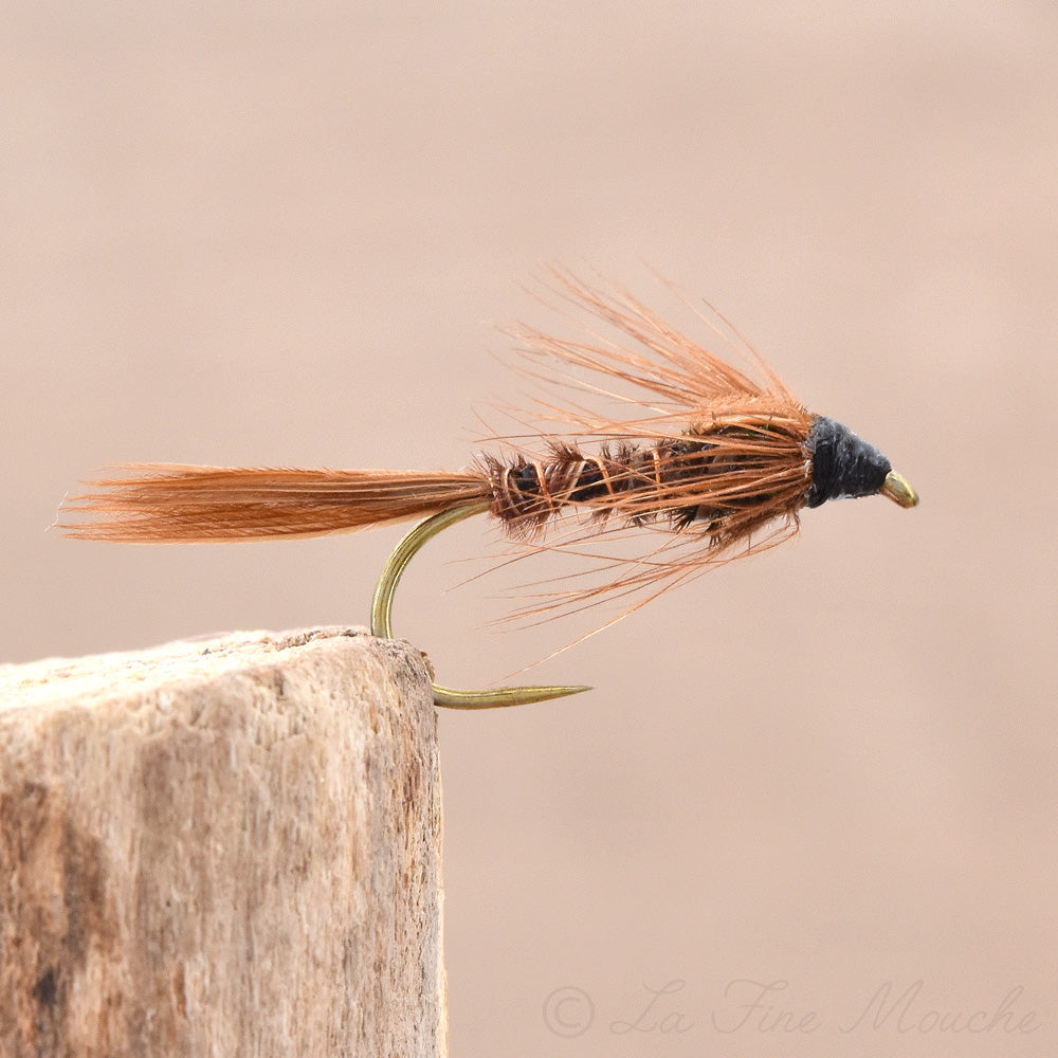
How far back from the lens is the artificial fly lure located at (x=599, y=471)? Approx. 3.8 centimetres.
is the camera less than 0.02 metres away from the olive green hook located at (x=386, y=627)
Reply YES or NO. NO.
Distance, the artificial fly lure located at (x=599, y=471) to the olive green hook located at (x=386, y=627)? Approx. 0.6 centimetres.
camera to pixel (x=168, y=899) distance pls Approx. 3.0 centimetres.
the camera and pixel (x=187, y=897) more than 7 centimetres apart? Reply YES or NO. NO.
